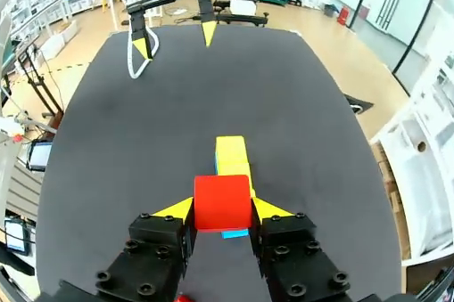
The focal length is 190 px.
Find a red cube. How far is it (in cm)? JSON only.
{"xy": [222, 200], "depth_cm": 9.6}
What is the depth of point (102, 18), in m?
2.311
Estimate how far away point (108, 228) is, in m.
0.204
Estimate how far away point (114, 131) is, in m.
0.295
